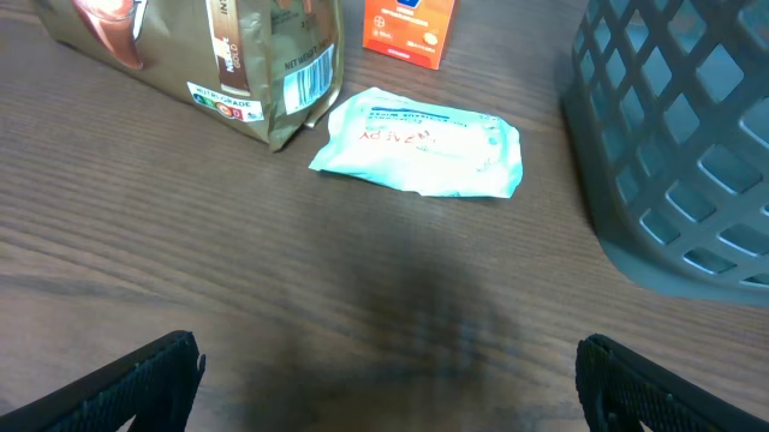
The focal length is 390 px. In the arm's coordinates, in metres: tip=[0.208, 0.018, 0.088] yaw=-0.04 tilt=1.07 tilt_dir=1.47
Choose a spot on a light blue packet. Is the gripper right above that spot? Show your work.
Light blue packet: pixel (434, 150)
Spot straight below the gripper: (360, 415)
Gap right in the picture ≈ 0.035 m
Gap up in the picture ≈ 0.140 m
Picture right, in the arm's axes = (cos(yaw), sin(yaw)) = (cos(-0.04), sin(-0.04)) = (0.999, -0.040)
Picture up, in the arm's axes = (-sin(yaw), cos(yaw)) = (0.040, 0.999)
Move = gap right × picture right + gap up × picture up = 0.035 × (0.999, -0.040) + 0.140 × (0.040, 0.999) = (0.041, 0.138) m
New position = tip + move = (0.208, 0.018) + (0.041, 0.138) = (0.249, 0.156) m
Distance to move = √(0.041² + 0.138²) = 0.144 m
Lined up (within 0.02 m)? 0.144 ≥ 0.02, so no
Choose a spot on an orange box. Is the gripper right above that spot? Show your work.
Orange box: pixel (406, 24)
Spot straight below the gripper: (360, 415)
Gap right in the picture ≈ 0.019 m
Gap up in the picture ≈ 0.268 m
Picture right, in the arm's axes = (cos(yaw), sin(yaw)) = (cos(-0.04), sin(-0.04)) = (0.999, -0.040)
Picture up, in the arm's axes = (-sin(yaw), cos(yaw)) = (0.040, 0.999)
Move = gap right × picture right + gap up × picture up = 0.019 × (0.999, -0.040) + 0.268 × (0.040, 0.999) = (0.030, 0.267) m
New position = tip + move = (0.208, 0.018) + (0.030, 0.267) = (0.238, 0.285) m
Distance to move = √(0.030² + 0.267²) = 0.269 m
Lined up (within 0.02 m)? 0.269 ≥ 0.02, so no
